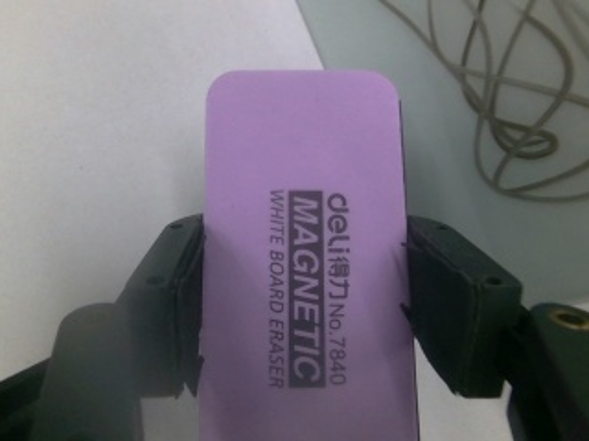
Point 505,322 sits 6.9 cm from the camera.
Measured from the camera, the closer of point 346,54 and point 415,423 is point 415,423.
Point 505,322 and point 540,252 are 5.5 cm apart.
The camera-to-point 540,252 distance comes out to 11.3 cm.
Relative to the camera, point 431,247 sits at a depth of 8.0 cm.
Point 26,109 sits 15.4 cm from the camera.
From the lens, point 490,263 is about 7.4 cm away.
